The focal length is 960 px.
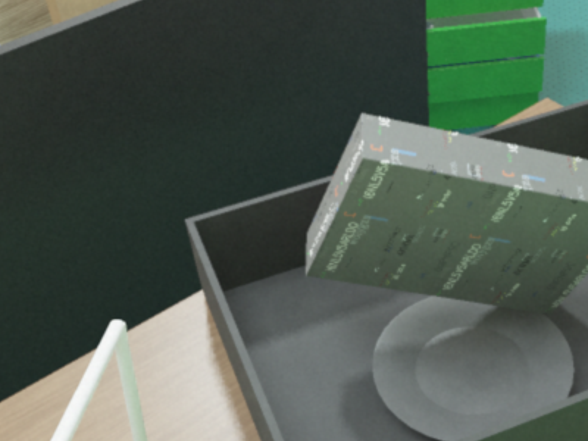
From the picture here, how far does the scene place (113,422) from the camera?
102.7cm

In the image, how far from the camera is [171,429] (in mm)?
1010

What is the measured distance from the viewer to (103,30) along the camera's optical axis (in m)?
1.240

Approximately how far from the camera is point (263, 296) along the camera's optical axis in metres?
1.138

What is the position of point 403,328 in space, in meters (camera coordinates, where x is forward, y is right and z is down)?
(1.056, 0.121, 0.120)

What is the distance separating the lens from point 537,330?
3.383 feet

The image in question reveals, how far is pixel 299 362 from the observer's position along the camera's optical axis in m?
1.054

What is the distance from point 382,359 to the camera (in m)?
1.024

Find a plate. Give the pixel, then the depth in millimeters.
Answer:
(469, 366), 1015 millimeters

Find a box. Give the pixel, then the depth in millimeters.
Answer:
(466,216), 905 millimeters

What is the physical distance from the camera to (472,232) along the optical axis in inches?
36.47

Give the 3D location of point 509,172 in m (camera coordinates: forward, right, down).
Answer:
(0.876, 0.200, -0.044)
